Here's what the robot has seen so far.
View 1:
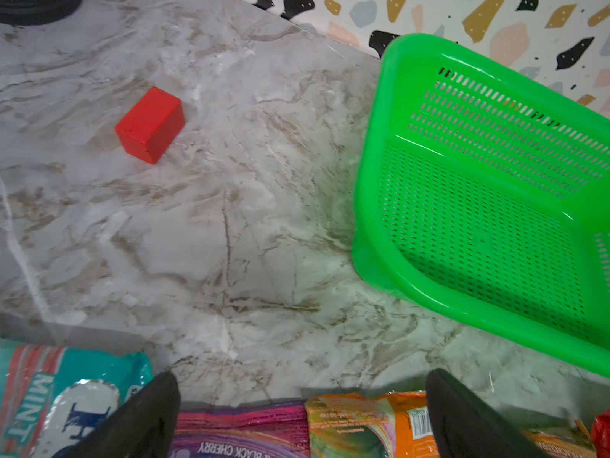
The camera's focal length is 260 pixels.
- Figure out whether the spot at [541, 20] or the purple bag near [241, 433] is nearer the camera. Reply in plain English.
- Looks like the purple bag near [241, 433].
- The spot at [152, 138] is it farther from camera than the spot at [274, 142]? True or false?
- false
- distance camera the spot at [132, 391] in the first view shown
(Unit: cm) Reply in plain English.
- I'd estimate 15.7 centimetres.
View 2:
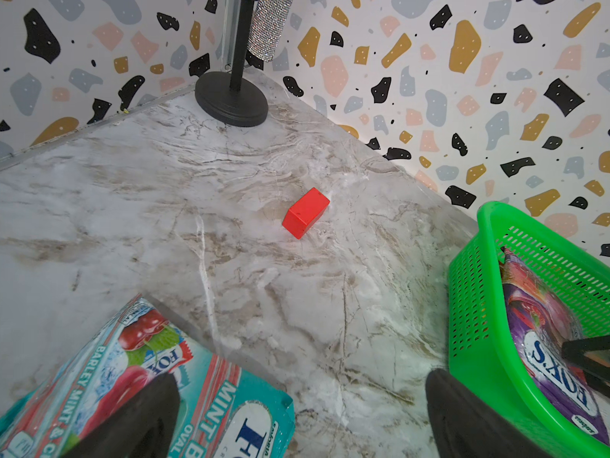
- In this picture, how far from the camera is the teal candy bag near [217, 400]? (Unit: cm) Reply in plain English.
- Approximately 16.9 centimetres.
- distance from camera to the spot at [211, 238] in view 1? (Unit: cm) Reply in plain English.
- Roughly 22.4 centimetres from the viewpoint.
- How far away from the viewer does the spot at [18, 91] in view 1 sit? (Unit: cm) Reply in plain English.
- Looks like 23.3 centimetres.
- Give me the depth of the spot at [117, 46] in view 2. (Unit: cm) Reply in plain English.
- That's 33.1 centimetres.
